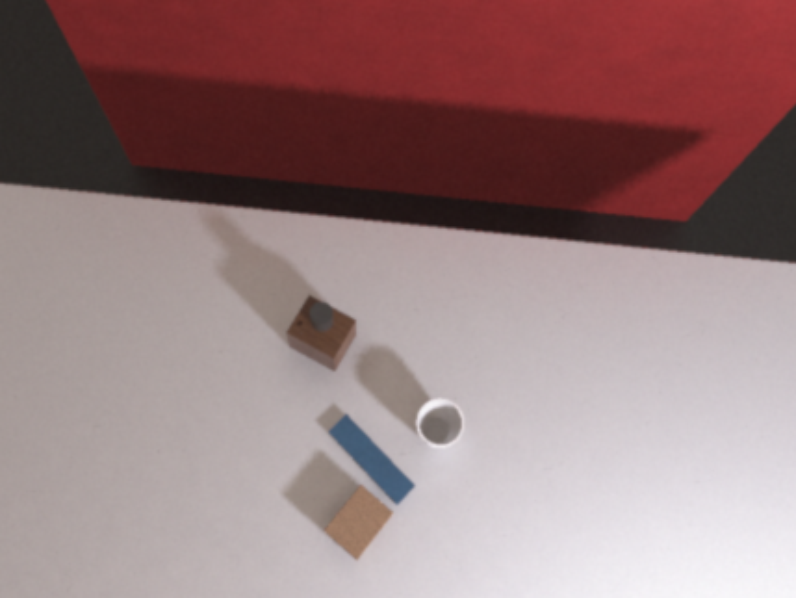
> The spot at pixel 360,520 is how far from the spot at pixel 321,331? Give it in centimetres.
21.8
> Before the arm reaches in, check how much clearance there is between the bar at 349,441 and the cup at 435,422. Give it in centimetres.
4.3
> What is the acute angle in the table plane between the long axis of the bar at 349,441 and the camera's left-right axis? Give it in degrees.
45
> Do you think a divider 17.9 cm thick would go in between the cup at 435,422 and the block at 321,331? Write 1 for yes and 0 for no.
0
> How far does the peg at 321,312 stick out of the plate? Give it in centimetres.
3.3
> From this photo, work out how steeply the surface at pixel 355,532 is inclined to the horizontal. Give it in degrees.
0
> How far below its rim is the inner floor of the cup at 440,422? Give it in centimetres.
5.6
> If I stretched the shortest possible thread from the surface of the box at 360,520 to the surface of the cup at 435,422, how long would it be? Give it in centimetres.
8.3
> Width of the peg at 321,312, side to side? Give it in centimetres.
2.7
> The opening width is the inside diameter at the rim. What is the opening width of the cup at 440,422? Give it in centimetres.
5.1
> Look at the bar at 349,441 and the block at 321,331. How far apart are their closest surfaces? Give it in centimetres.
5.6
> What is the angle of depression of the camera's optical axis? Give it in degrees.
72
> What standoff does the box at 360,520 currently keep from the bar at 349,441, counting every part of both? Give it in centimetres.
1.2
